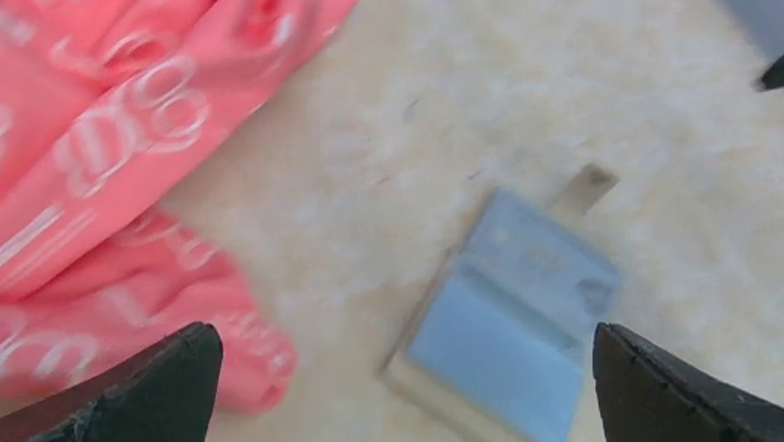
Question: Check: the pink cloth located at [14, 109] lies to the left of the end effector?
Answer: Yes.

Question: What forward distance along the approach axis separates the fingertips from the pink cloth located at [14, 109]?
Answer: 11.5 cm.

